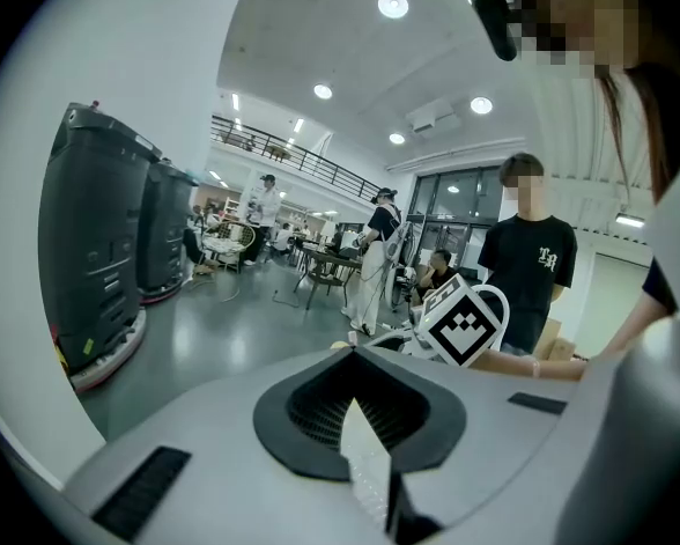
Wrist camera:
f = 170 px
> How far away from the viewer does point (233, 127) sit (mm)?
3951
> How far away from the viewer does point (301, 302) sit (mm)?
2139
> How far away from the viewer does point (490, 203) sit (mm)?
3597
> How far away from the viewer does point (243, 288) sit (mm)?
1959
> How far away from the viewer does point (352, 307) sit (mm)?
2080
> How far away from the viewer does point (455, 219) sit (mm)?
4478
